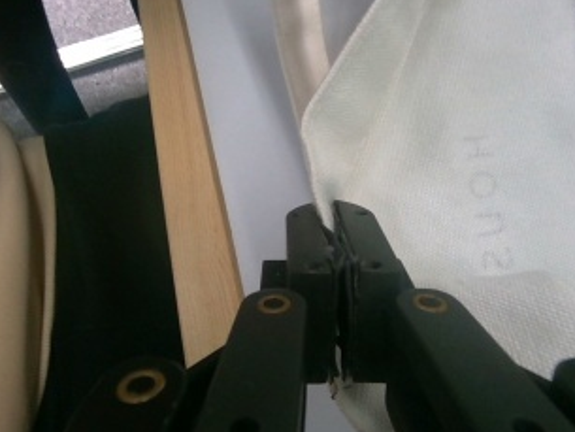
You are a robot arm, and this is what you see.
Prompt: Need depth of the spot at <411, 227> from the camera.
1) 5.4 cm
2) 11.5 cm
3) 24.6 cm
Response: 2) 11.5 cm

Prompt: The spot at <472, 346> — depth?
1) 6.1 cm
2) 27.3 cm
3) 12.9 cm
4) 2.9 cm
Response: 1) 6.1 cm

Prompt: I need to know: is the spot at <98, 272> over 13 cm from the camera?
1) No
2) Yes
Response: 2) Yes

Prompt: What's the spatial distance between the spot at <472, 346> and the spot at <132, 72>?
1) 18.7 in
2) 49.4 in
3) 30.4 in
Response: 2) 49.4 in

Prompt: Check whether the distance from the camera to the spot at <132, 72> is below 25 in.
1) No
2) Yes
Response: 1) No

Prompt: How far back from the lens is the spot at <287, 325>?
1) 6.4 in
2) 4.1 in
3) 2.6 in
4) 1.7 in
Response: 3) 2.6 in

